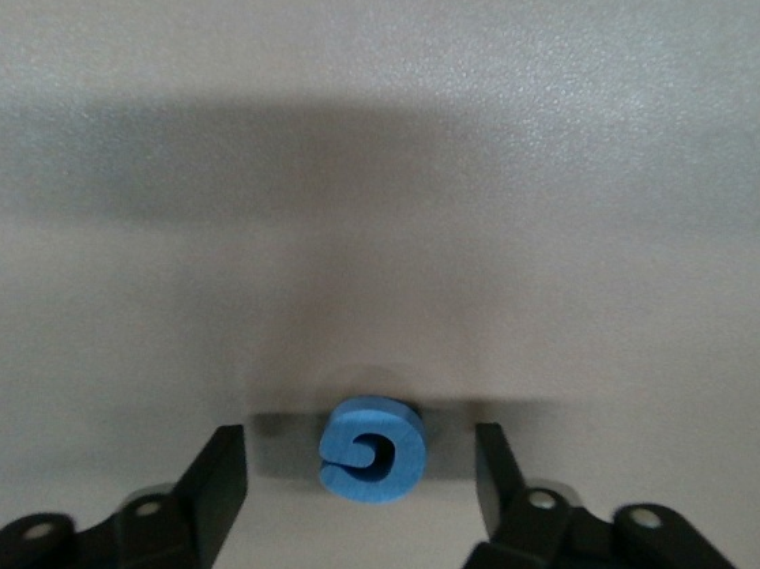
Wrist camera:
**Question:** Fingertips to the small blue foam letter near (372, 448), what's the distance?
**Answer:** About 0.8 in straight-line.

